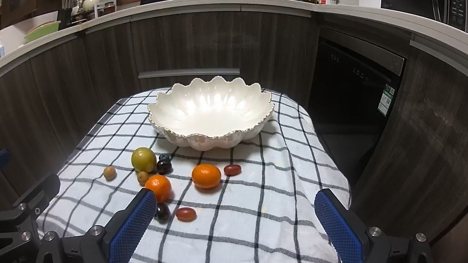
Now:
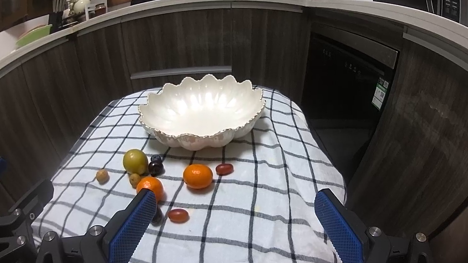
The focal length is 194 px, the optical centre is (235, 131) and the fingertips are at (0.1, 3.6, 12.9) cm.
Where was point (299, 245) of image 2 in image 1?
[305, 246]
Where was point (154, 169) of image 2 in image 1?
[162, 167]
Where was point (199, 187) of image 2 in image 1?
[207, 187]
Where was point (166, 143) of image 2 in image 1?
[175, 143]
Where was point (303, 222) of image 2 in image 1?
[309, 224]
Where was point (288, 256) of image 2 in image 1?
[293, 257]
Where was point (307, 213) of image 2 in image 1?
[313, 215]
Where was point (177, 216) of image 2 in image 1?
[184, 214]
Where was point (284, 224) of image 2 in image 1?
[290, 225]
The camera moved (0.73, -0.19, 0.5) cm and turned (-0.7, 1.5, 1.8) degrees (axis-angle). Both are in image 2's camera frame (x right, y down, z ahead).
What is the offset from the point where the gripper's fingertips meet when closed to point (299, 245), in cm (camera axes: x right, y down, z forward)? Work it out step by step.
Same point in image 1: (305, 246)
Lens distortion: too large to triangulate
Estimated depth ≈ 19.8 cm
Right of the camera ≈ 7.8 cm
Down from the camera ≈ 13.9 cm
Offset = (right, down, depth) - fingertips = (7.8, 13.9, 19.8) - (0.1, 3.6, 12.9) = (7.7, 10.3, 6.9) cm
If I closed now, would that point be between the fingertips? no
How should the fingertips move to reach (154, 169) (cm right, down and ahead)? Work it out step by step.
Same point in image 1: (162, 167)
Lens distortion: small
Without the rotation = (162, 167) rotated by (0.7, -1.5, -1.8) degrees = (157, 167)
Disparity in x = 157 - 154 = 3 px, too small to triangulate
Estimated depth ≈ 31.1 cm
Right of the camera ≈ -14.1 cm
Down from the camera ≈ 6.5 cm
Offset = (right, down, depth) - fingertips = (-14.1, 6.5, 31.1) - (0.1, 3.6, 12.9) = (-14.2, 2.9, 18.2) cm
If I closed now, would that point be between the fingertips? no
